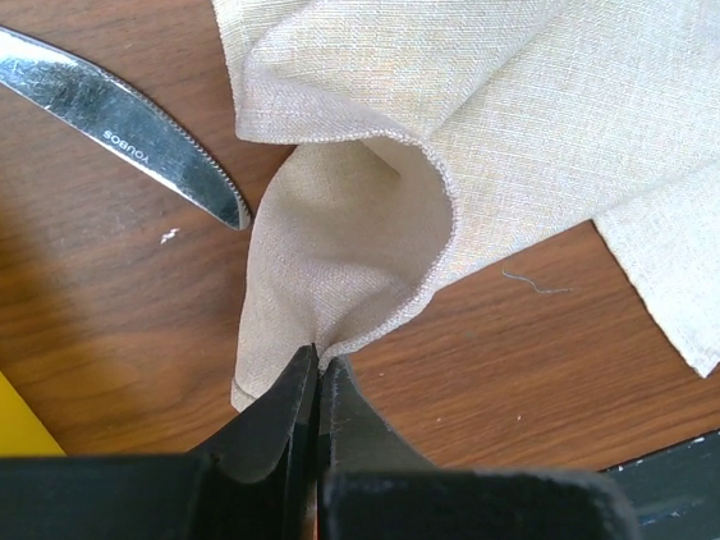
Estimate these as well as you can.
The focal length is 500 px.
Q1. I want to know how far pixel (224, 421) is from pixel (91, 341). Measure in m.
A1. ~0.071 m.

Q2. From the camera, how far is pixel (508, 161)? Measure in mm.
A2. ~201 mm.

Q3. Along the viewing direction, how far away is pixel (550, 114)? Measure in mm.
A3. ~196 mm.

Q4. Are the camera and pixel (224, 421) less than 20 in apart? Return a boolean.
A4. True

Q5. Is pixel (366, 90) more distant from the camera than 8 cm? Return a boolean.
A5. True

